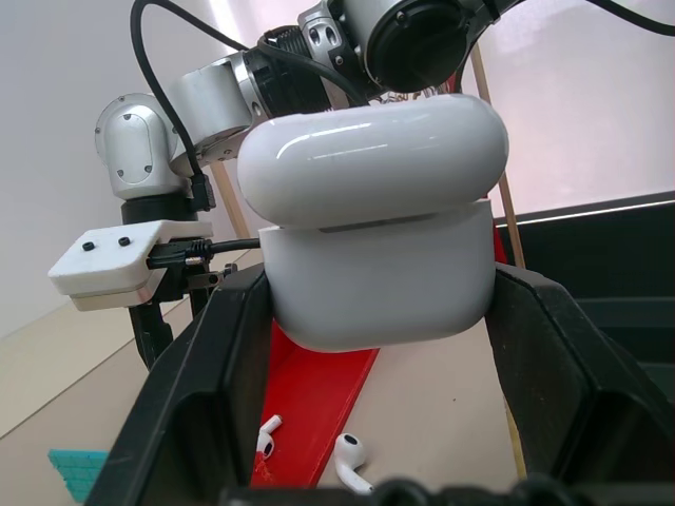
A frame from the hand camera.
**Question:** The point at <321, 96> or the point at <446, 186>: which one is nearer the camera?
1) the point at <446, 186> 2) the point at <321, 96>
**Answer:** 1

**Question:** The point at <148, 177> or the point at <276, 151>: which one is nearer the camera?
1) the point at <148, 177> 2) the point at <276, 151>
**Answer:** 2

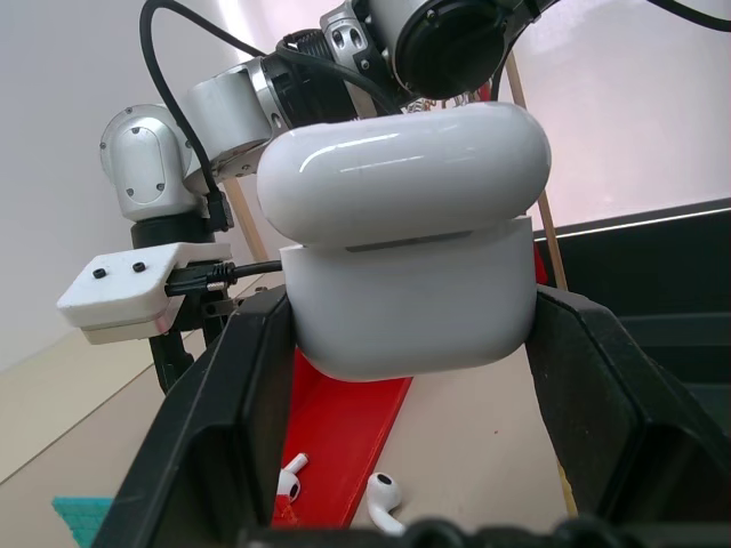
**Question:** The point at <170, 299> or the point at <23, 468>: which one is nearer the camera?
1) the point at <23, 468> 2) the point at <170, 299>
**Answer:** 2

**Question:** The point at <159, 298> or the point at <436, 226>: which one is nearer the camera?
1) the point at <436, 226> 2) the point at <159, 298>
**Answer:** 1

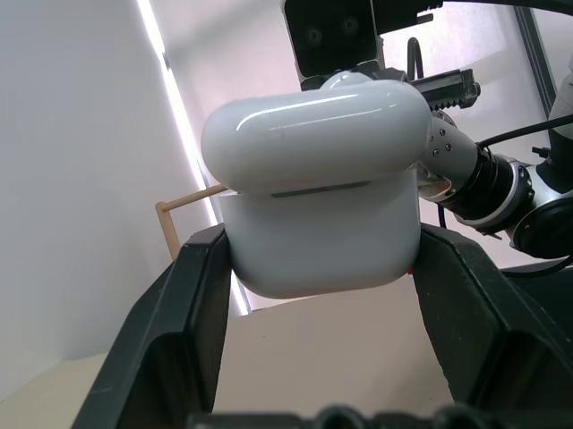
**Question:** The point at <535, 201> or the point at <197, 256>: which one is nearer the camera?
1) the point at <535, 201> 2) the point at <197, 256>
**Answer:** 2

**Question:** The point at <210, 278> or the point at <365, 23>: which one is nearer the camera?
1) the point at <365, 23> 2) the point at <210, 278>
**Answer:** 2

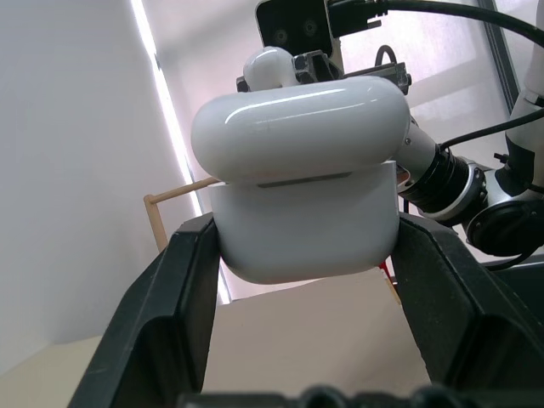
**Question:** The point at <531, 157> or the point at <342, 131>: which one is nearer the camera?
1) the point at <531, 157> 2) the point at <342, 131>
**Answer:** 2

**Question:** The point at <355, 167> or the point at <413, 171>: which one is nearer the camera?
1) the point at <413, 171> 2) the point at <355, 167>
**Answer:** 2

